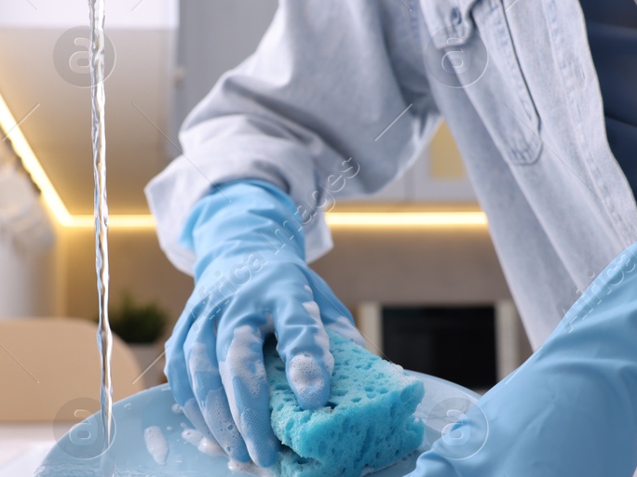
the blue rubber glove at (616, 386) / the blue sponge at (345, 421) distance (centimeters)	11.6
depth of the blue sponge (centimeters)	53.1
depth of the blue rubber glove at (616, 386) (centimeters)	51.2
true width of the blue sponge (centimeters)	7.3
